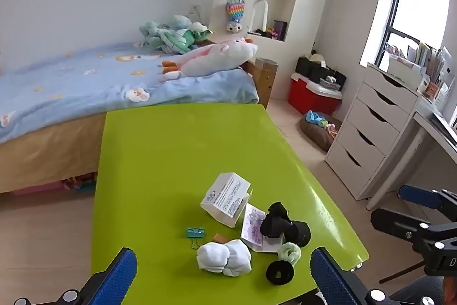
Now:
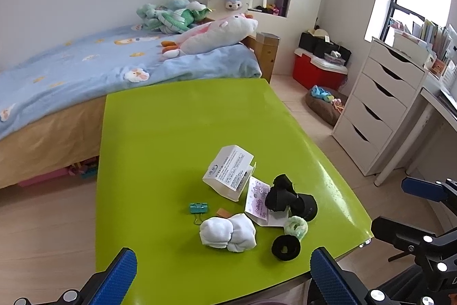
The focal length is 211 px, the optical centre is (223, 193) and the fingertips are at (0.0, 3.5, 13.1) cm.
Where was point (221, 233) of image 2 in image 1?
[218, 258]
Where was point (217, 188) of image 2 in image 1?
[214, 213]
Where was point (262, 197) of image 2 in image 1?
[257, 224]
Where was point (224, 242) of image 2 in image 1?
[220, 266]
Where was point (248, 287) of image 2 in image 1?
out of view
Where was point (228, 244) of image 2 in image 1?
[224, 269]
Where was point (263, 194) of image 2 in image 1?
[258, 221]
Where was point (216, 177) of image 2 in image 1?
[214, 203]
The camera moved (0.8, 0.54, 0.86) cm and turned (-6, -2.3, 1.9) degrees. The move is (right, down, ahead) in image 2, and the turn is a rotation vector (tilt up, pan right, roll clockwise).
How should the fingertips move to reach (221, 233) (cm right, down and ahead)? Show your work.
In image 1: (218, 258)
Lens distortion: small
Corrected for the turn = (218, 258) rotated by (6, 2.3, -1.9) degrees = (228, 234)
Shift in x = 228 − 221 = 7 px, too small to triangulate
Depth by eye ≈ 24.9 cm
Right of the camera ≈ -0.3 cm
Down from the camera ≈ 4.9 cm
From the fingertips = (right, down, depth) − fingertips = (-0.3, 4.9, 24.9) − (0.0, 3.5, 13.1) = (-0.3, 1.4, 11.8) cm
If I closed now, would that point be between the fingertips? no
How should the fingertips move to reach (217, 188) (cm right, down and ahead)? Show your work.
In image 1: (214, 213)
Lens distortion: small
Corrected for the turn = (214, 213) rotated by (6, 2.3, -1.9) degrees = (223, 191)
Shift in x = 223 − 217 = 6 px, too small to triangulate
Depth by eye ≈ 31.1 cm
Right of the camera = (x − centre x) × depth / focal length = (217 − 223) × 31.1 / 211 = -0.9 cm
Down from the camera = (y − centre y) × depth / focal length = (188 − 193) × 31.1 / 211 = -0.7 cm
From the fingertips = (right, down, depth) − fingertips = (-0.9, -0.7, 31.1) − (0.0, 3.5, 13.1) = (-0.9, -4.2, 18.0) cm
If I closed now, would that point be between the fingertips? no
